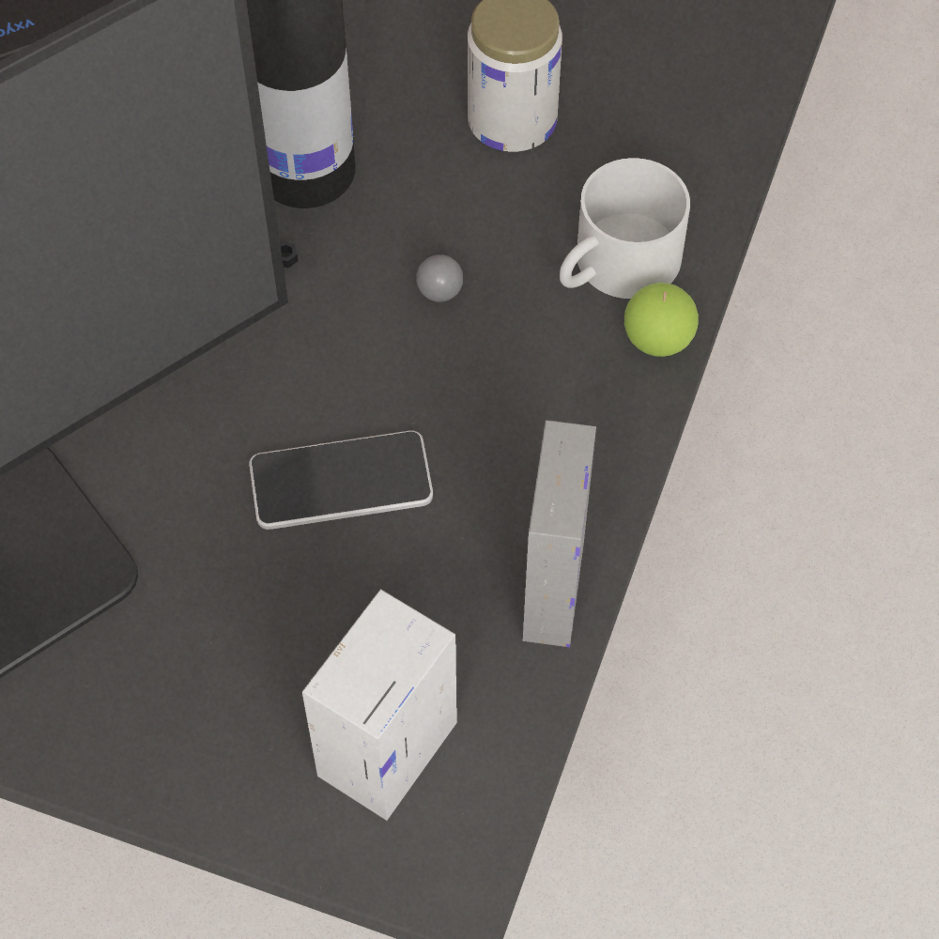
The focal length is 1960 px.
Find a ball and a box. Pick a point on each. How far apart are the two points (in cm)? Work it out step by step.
Ball: at (439, 278), depth ≈ 164.7 cm
Box: at (382, 703), depth ≈ 132.2 cm
Difference in the image plane ≈ 32.0 cm
Depth difference = 164.7 − 132.2 = 32.5 cm
Distance = √(difference in the image plane² + depth difference²) = √(32.0² + 32.5²) = 45.6 cm
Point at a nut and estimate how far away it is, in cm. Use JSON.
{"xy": [291, 250], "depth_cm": 169.9}
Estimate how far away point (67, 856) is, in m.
2.235
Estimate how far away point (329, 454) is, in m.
1.593
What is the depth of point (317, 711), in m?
1.340
